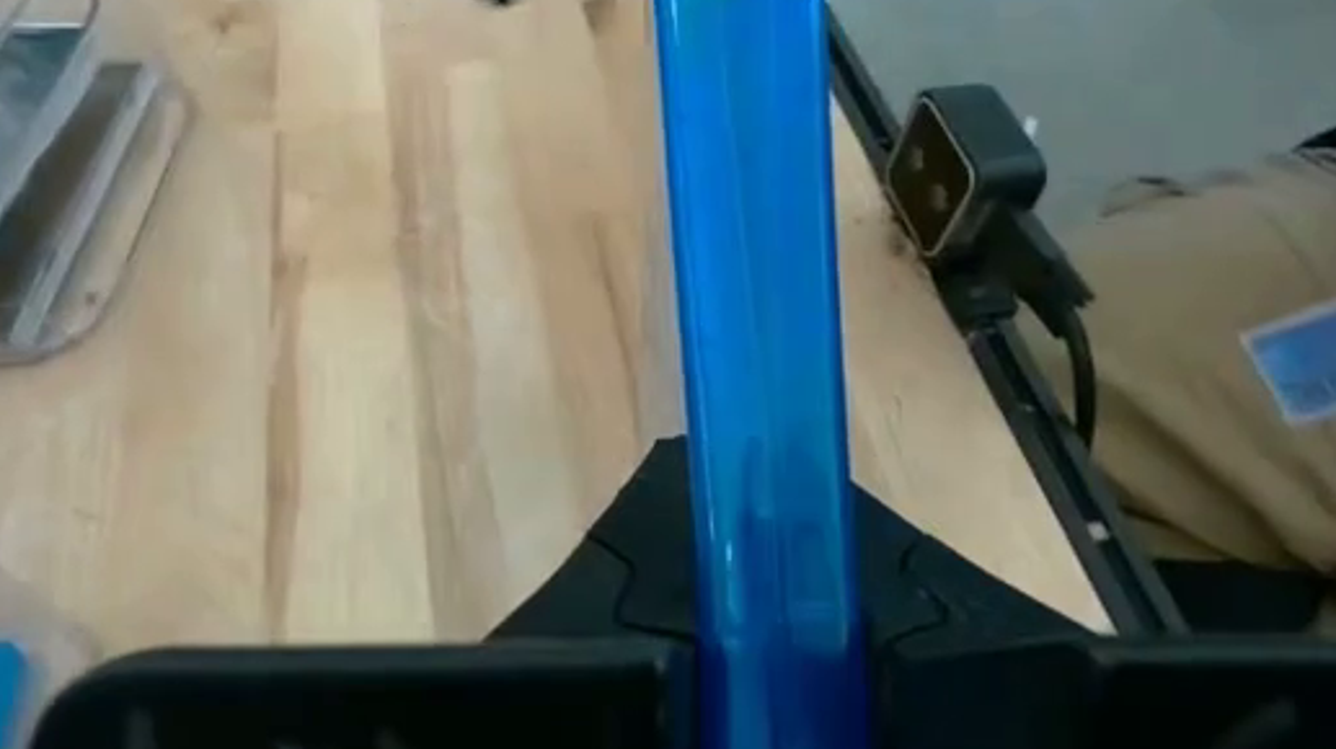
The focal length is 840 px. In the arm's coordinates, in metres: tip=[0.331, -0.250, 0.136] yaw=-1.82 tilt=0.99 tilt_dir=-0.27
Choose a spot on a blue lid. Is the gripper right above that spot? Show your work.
Blue lid: at (792, 523)
Going straight down, the gripper lands at: (717, 457)
Gap right in the image ≈ 0.000 m
Gap up in the image ≈ -0.025 m
Image right, in the arm's axes = (cos(yaw), sin(yaw)) = (cos(-1.82), sin(-1.82)) = (-0.247, -0.969)
Image up, in the arm's axes = (-sin(yaw), cos(yaw)) = (0.969, -0.247)
Move = gap right × image right + gap up × image up = 0.000 × (-0.247, -0.969) + (-0.025) × (0.969, -0.247) = (-0.024, 0.006) m
Target = tip + move = (0.331, -0.250) + (-0.024, 0.006) = (0.307, -0.244) m
Distance to move = √((-0.024)² + 0.006²) = 0.025 m
Lined up (within 0.02 m)? 0.025 ≥ 0.02, so no
